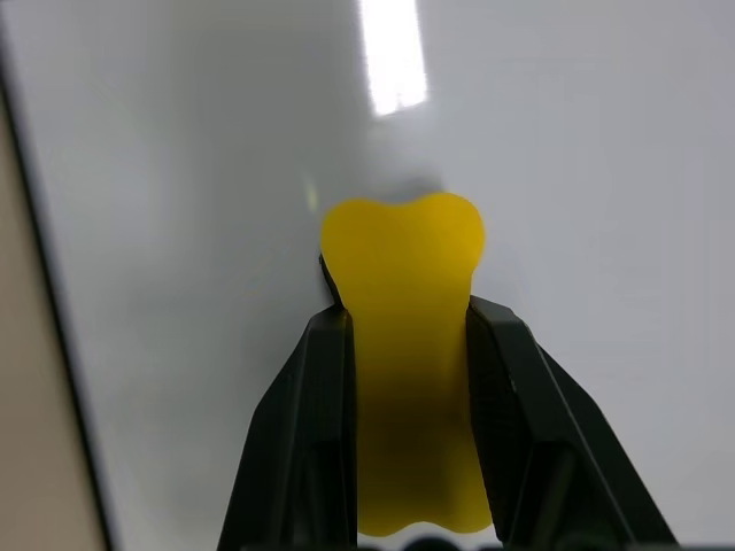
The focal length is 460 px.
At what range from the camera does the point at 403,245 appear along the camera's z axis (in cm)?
8.8

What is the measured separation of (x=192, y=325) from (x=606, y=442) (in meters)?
0.090

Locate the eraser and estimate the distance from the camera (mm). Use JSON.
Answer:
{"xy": [402, 380], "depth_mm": 85}

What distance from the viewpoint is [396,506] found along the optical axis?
3.37 inches

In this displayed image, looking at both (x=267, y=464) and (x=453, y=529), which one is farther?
(x=453, y=529)

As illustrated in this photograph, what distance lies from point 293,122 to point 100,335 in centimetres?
7.1

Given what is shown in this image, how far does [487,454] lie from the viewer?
0.252ft

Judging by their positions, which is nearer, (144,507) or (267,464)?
(267,464)

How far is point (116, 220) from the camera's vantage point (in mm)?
108

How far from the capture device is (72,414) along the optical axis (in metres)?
0.116

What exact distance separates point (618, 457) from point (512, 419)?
0.046 feet

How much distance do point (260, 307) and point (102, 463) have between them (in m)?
0.061

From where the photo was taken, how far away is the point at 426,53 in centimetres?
10.7

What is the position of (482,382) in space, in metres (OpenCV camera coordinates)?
(0.021, 0.018, 0.078)

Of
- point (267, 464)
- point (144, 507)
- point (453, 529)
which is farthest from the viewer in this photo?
point (144, 507)

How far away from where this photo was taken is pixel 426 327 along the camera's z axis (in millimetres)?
86

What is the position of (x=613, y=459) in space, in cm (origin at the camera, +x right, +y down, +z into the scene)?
(3.4, 2.5, 6.0)

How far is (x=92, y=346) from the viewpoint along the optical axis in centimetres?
11.3
